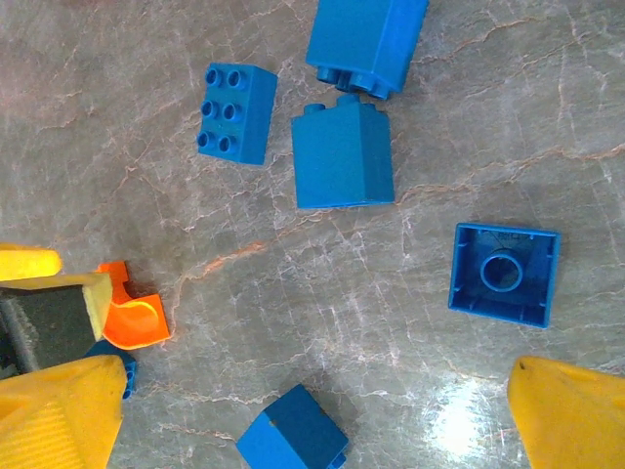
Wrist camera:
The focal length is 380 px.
Operator: Using pixel coordinates with the origin at the top-left corner, does the studded blue brick at (342, 142) have a smaller x value than the blue lego at (237, 105)? Answer in JSON.
Robot: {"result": "no"}
Operator: Looking from the camera, on which side of the blue lego at (237, 105) would you fail to find the studded blue brick at (342, 142), left or right? Answer in JSON.
Robot: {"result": "left"}
